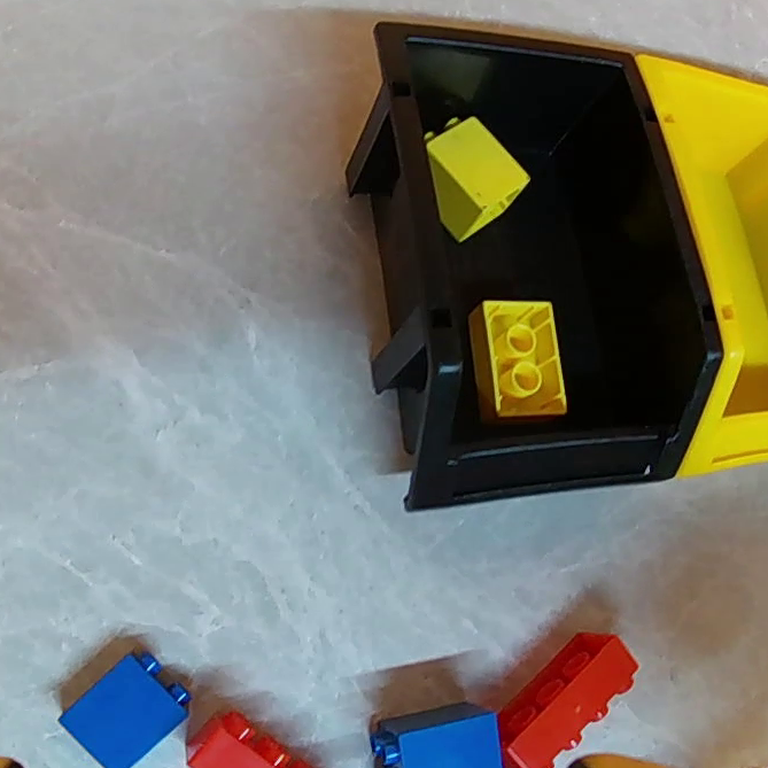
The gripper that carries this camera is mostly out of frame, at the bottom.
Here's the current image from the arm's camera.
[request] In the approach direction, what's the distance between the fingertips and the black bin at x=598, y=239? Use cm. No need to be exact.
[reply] 25
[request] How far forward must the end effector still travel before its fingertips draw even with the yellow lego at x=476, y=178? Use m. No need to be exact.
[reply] 0.25
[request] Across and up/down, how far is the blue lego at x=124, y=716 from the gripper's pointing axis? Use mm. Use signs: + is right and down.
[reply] -45, 135
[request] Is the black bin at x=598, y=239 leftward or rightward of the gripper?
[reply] right
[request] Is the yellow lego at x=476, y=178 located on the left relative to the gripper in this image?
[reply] no
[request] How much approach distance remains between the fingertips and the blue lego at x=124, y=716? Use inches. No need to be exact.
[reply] 5
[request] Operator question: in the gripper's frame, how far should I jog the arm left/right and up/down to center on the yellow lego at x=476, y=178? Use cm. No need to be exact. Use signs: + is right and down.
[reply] 10, -3
